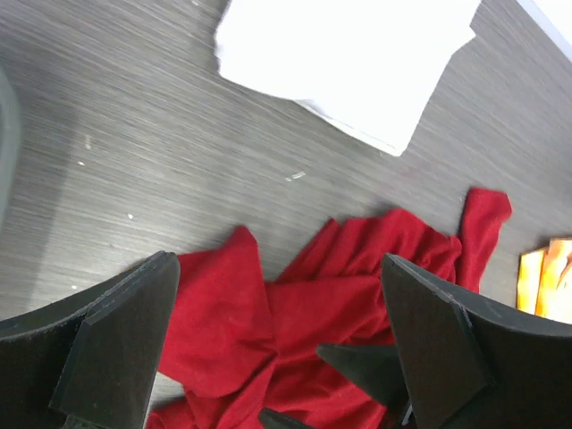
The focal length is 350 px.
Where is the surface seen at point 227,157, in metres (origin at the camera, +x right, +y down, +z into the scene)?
(-0.055, -0.054, 0.325)

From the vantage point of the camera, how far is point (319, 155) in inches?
14.45

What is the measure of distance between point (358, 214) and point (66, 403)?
0.36 meters

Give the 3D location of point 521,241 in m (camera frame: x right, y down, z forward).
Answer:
(0.372, 0.040, 0.551)

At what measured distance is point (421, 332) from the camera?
0.11 m

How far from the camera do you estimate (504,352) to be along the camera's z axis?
0.07m

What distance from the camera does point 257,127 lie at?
33.3 centimetres

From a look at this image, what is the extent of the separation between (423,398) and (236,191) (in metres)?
0.26

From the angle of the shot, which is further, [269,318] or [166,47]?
[269,318]

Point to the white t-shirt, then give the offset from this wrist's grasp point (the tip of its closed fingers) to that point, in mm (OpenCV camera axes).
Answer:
[349, 63], offset (55, -147, 143)

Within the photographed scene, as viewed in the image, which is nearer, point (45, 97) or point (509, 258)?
point (45, 97)

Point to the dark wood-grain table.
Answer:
(134, 134)

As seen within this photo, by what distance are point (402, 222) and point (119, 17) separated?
348 millimetres

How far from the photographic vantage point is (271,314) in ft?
1.11

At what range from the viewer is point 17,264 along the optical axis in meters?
0.27

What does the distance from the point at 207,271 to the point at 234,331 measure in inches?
2.65

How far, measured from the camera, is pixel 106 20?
0.27m

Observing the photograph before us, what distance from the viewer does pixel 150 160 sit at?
29.6 cm

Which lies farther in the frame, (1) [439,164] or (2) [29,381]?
(1) [439,164]
